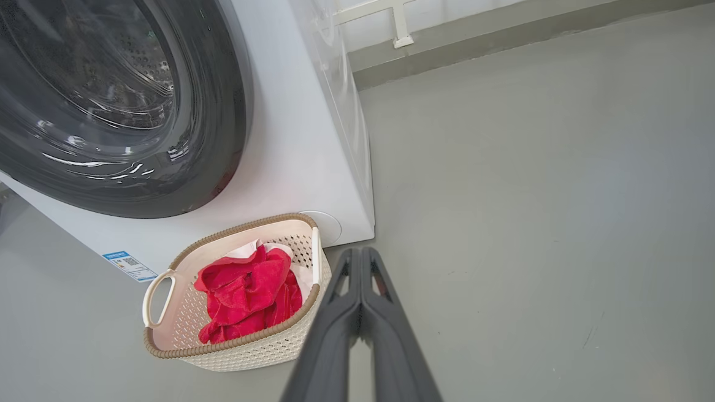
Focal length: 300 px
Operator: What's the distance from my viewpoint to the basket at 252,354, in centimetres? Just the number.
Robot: 41.2
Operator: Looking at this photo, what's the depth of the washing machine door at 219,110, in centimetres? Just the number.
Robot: 37.8
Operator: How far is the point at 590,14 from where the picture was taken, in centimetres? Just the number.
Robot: 104.1
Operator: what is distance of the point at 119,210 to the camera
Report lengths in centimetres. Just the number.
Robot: 48.7
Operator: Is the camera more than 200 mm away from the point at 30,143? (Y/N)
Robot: Y
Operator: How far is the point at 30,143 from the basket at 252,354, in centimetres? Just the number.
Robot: 46.2
